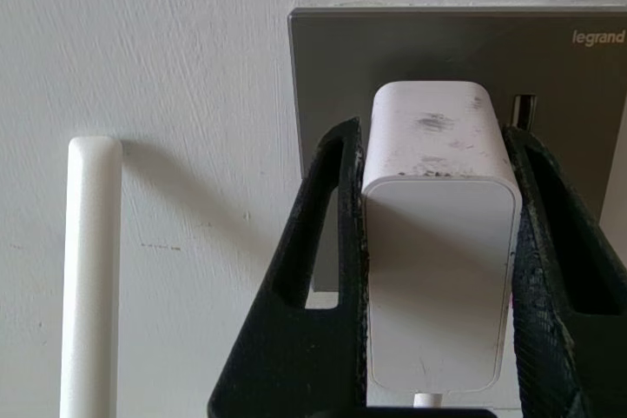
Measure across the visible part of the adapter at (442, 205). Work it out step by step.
Real size: about 7.0 cm
Edges: (442, 81), (442, 394)
Size in the image = 394 - 81 = 313 px
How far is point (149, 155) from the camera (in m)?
0.161
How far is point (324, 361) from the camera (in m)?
0.075
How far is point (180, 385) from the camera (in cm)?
19.9
